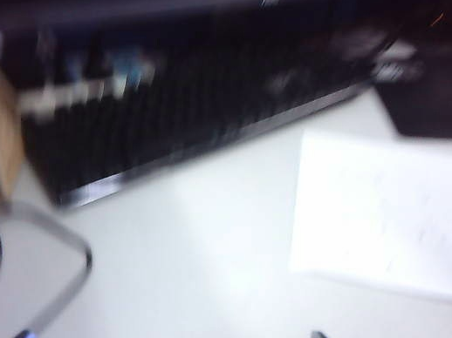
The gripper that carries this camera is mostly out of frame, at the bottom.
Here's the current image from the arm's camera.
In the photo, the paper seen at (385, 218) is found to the right of the gripper.
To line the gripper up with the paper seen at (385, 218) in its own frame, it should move 178 mm right and 143 mm down.
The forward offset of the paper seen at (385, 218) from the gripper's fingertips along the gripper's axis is 259 mm.
